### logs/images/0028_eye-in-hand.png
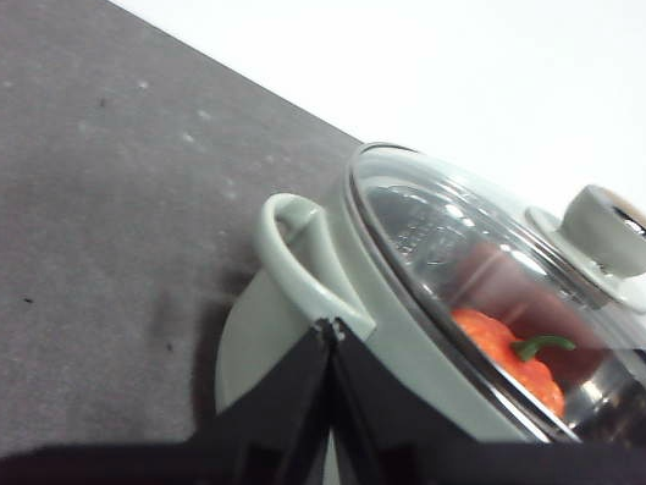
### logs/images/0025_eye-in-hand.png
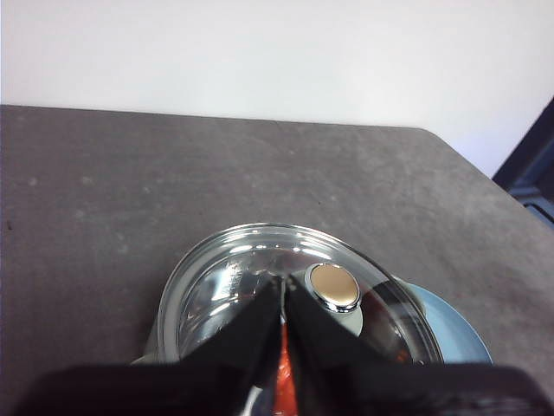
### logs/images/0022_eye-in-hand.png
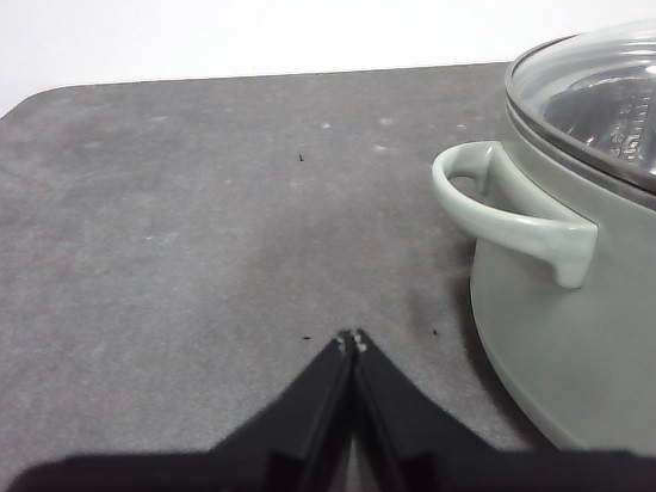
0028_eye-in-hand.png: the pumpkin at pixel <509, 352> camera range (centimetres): 30.4
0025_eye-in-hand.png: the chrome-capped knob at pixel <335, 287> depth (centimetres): 28.4
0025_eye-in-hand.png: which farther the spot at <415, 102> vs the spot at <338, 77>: spot at <415, 102>
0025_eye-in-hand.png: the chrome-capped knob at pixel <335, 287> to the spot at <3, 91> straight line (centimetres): 63.9
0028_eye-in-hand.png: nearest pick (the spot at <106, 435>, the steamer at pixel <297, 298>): steamer at pixel <297, 298>
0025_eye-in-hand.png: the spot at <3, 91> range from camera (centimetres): 62.5
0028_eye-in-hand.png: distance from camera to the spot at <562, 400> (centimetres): 31.4
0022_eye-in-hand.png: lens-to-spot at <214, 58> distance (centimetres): 74.1
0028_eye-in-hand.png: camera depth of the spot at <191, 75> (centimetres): 64.5
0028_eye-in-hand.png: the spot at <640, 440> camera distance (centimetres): 29.3
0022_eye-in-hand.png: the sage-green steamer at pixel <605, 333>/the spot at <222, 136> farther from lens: spot at <222, 136>
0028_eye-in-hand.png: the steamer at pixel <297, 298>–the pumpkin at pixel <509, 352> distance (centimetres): 16.1
